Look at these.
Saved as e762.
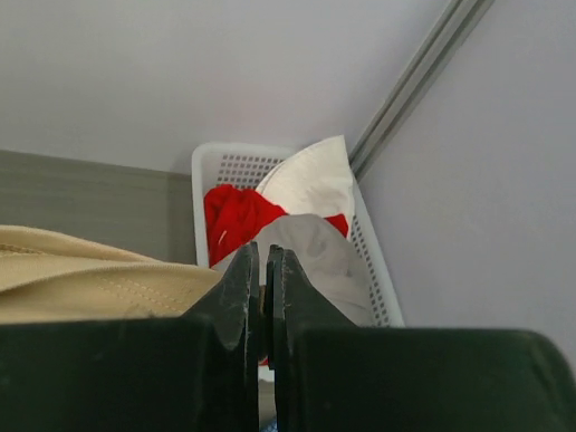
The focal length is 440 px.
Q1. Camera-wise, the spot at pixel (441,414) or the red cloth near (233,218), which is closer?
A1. The spot at pixel (441,414).

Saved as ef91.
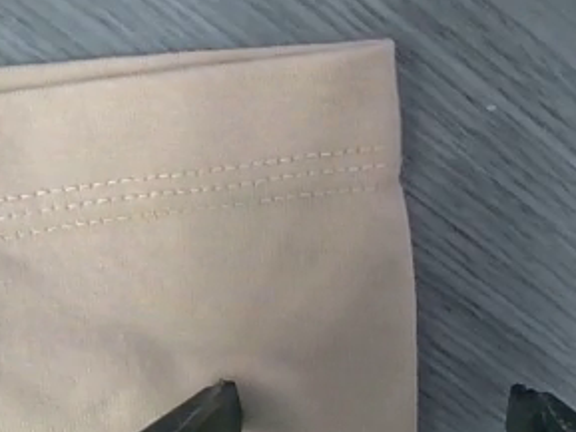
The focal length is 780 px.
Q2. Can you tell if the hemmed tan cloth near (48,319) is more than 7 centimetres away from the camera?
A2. Yes.

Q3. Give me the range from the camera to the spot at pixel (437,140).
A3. 14 centimetres.

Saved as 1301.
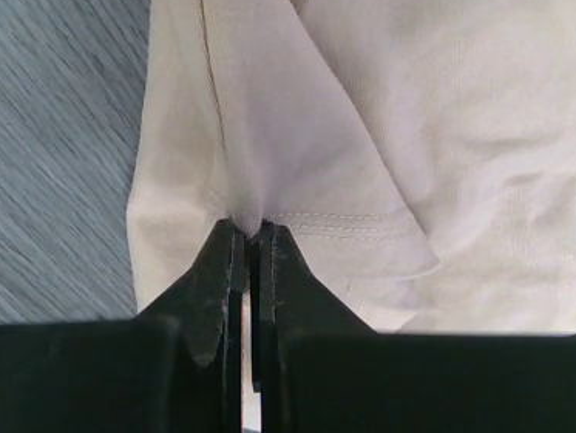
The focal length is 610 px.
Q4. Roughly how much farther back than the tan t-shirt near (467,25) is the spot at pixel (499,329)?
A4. 8 centimetres.

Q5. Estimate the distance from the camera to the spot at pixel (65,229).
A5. 18 centimetres.

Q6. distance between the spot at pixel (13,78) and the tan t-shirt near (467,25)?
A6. 12 centimetres.

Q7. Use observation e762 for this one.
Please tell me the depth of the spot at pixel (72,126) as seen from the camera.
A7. 63 centimetres.

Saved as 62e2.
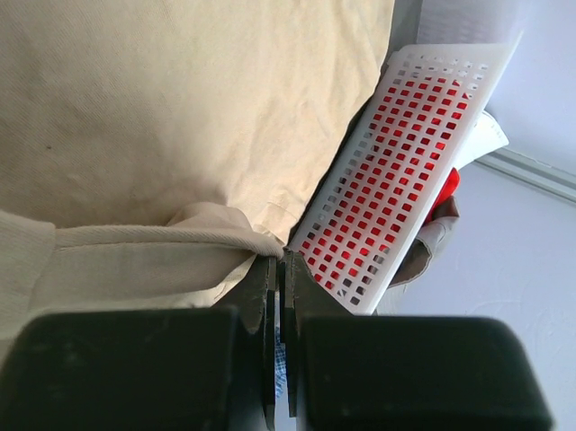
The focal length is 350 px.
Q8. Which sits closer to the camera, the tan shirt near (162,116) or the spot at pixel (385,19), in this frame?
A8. The tan shirt near (162,116).

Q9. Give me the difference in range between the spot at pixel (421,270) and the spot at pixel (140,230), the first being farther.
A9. 18 centimetres.

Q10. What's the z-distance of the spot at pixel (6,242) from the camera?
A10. 10 centimetres.

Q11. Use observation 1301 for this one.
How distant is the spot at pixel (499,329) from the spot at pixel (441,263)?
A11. 4 centimetres.

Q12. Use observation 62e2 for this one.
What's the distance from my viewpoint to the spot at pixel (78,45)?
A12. 10 centimetres.

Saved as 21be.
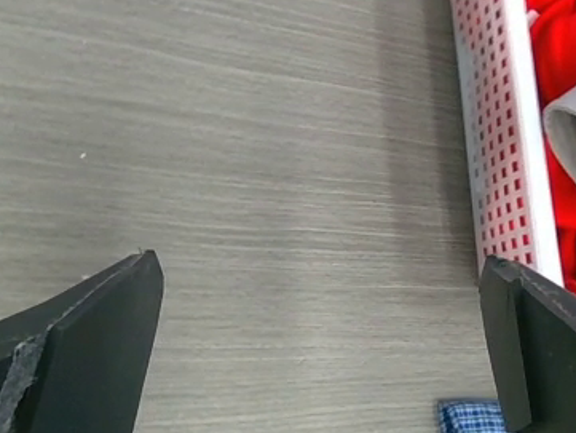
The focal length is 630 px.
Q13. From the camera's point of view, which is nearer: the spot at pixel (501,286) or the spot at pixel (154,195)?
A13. The spot at pixel (501,286).

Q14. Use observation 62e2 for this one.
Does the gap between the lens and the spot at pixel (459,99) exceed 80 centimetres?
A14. No.

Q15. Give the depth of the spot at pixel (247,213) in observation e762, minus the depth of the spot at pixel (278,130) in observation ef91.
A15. 47 centimetres.

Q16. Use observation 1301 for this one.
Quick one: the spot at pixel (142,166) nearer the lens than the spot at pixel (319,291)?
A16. No.

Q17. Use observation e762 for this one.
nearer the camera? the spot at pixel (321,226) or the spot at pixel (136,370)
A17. The spot at pixel (136,370).

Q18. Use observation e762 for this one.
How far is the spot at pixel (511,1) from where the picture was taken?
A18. 48 centimetres.

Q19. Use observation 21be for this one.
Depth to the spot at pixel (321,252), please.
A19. 38 centimetres.

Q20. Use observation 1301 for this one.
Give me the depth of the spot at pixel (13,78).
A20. 14 centimetres.

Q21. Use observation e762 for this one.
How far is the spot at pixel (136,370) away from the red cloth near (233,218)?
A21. 57 centimetres.

